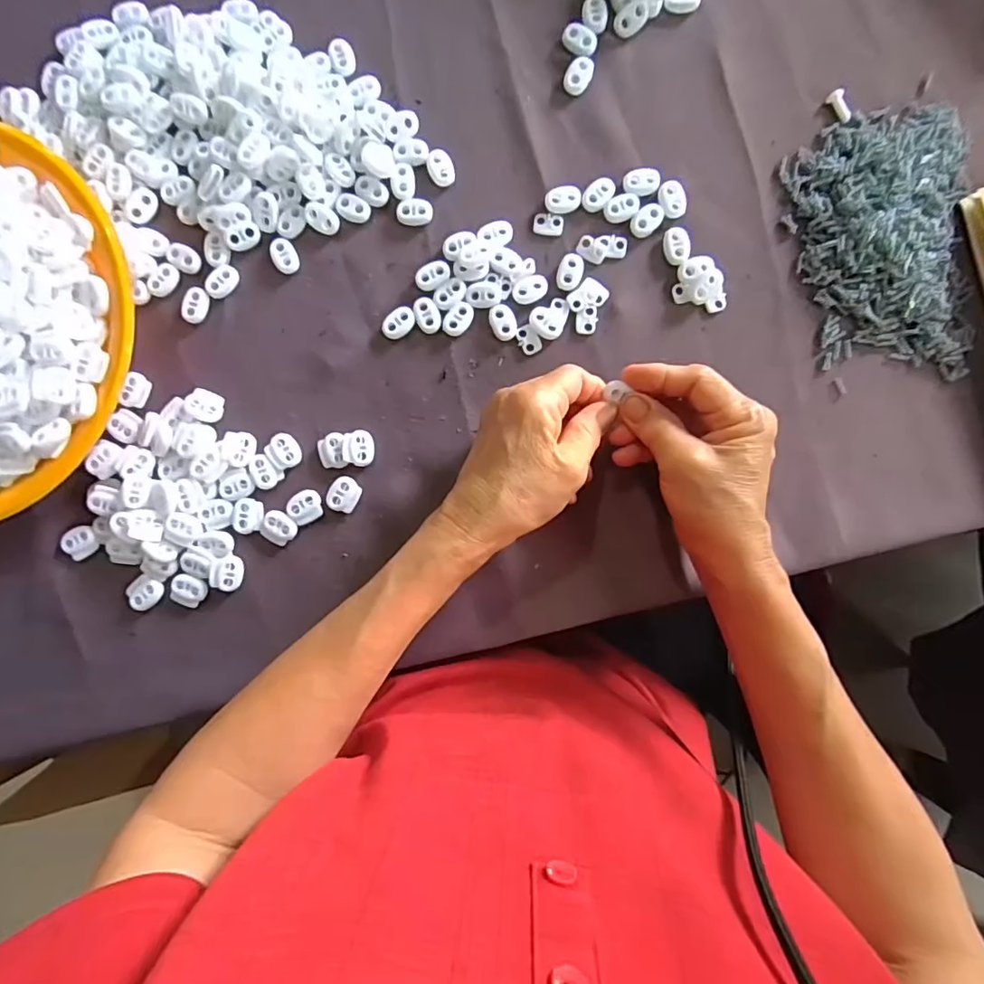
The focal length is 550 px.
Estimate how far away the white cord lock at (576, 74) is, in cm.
34.2
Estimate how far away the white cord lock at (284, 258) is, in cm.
34.5
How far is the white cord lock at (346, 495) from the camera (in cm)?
34.4
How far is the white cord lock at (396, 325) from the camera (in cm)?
34.5
